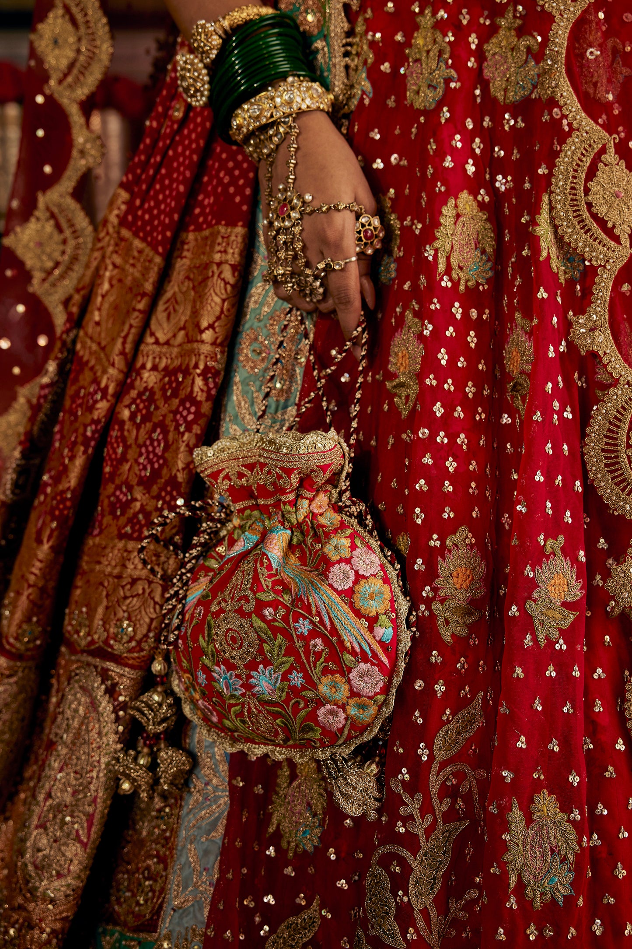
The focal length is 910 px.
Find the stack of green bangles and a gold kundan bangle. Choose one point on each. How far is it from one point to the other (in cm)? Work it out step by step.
Stack of green bangles: at (256, 64), depth ≈ 61.5 cm
Gold kundan bangle: at (279, 105), depth ≈ 61.1 cm
Offset in the image plane ≈ 3.4 cm
Depth offset = 61.5 - 61.1 = 0.4 cm
Total distance = sqrt(offset in the image plane^2 + depth offset^2) = sqrt(3.4^2 + 0.4^2) = 3.4 cm
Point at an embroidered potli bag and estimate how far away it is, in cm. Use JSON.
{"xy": [287, 606], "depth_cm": 55.0}
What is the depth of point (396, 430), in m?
0.598
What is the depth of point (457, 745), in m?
0.557
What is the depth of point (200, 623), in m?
0.574
